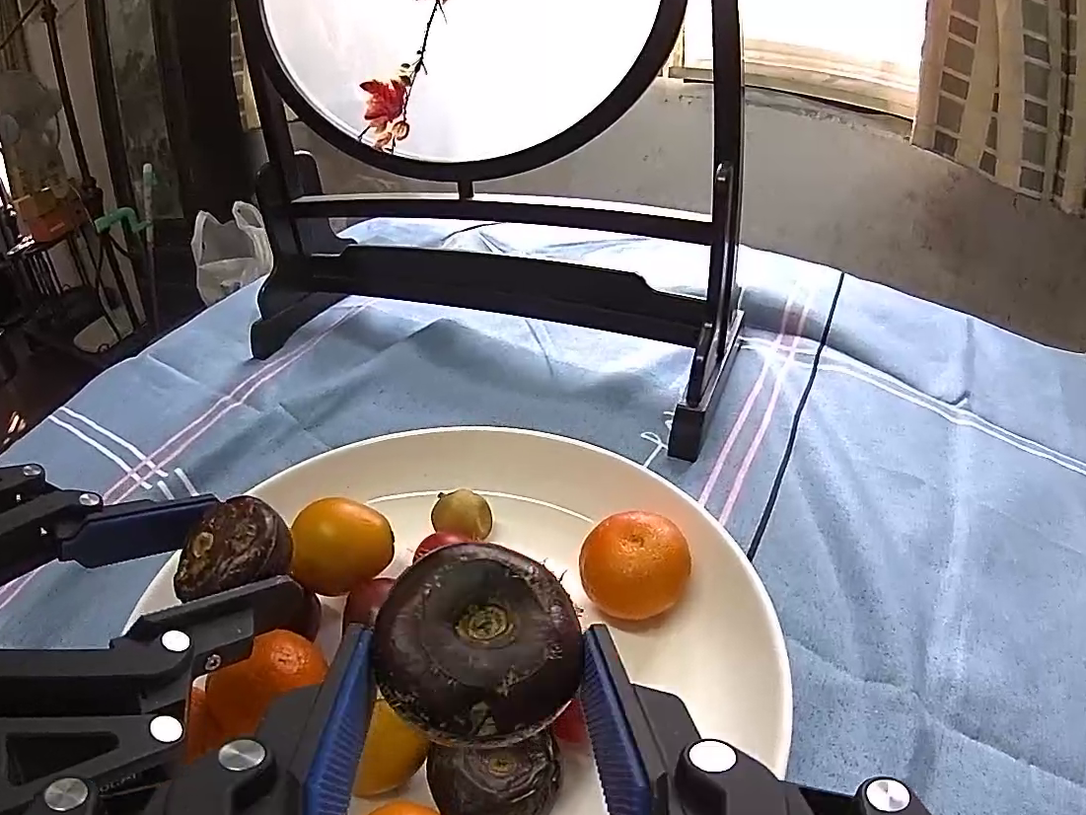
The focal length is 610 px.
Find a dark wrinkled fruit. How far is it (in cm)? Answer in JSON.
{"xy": [237, 544], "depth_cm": 16.9}
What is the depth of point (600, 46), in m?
0.266
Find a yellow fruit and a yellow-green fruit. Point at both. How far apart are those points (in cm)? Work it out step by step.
Yellow fruit: pixel (340, 539), depth ≈ 21.7 cm
Yellow-green fruit: pixel (462, 512), depth ≈ 25.7 cm
Gap in the image plane ≈ 4.4 cm
Depth gap = 25.7 - 21.7 = 4.0 cm
Straight-line distance = √(gap in the image plane² + depth gap²) = √(4.4² + 4.0²) = 5.9 cm
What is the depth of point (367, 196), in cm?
40.7
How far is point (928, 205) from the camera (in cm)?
66.8
